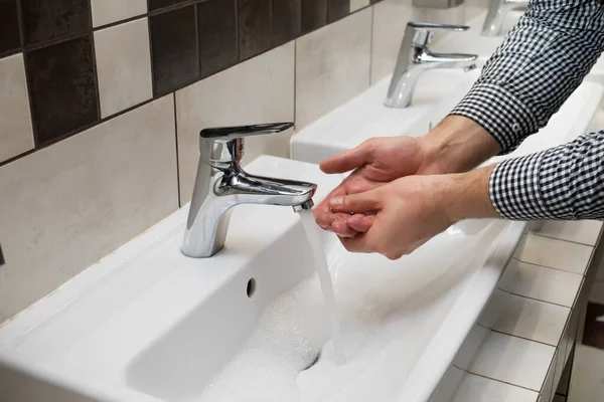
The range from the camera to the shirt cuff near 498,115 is 1.73 meters.
